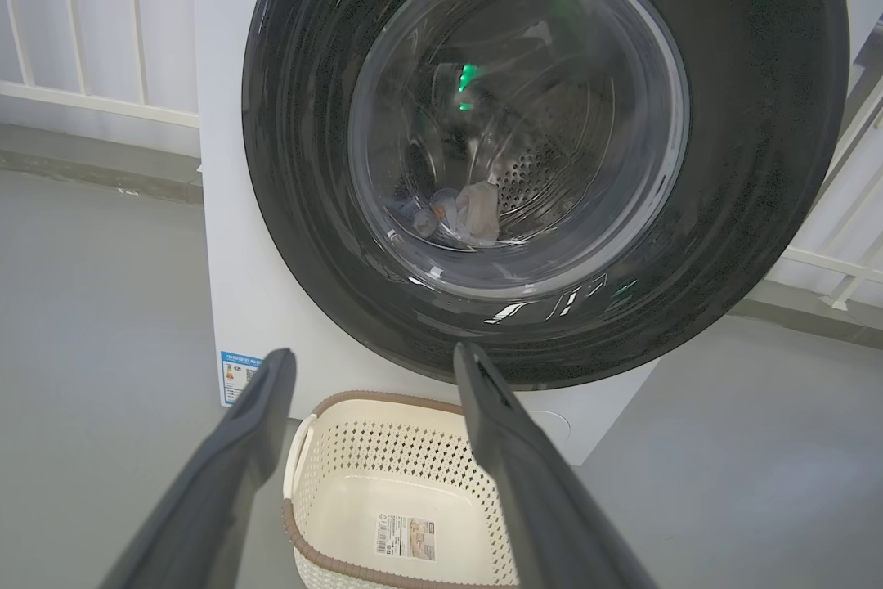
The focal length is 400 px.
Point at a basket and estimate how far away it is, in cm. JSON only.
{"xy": [392, 516], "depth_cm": 50.4}
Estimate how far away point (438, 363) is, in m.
0.434
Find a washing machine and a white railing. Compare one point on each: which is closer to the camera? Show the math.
Washing machine: pixel (513, 174), depth ≈ 41.6 cm
White railing: pixel (138, 105), depth ≈ 103.1 cm
Depths: 41.6 < 103.1
Answer: washing machine
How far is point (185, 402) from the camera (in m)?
0.578
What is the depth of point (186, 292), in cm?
76.7
